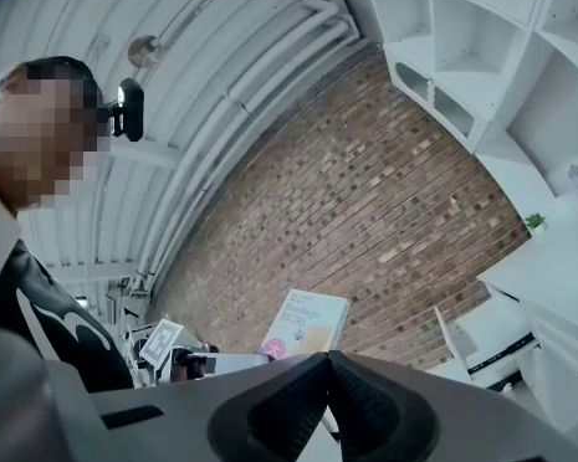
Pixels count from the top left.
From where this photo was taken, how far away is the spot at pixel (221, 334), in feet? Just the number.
5.9
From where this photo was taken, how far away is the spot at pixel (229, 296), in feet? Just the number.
5.7
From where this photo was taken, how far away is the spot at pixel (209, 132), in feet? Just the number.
4.5
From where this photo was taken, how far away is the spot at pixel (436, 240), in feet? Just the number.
2.7
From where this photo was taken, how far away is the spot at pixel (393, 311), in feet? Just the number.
3.0
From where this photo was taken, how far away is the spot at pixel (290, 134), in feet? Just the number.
4.9
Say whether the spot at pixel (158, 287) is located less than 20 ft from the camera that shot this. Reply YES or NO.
YES.
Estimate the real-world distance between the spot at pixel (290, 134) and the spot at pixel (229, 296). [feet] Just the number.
5.0
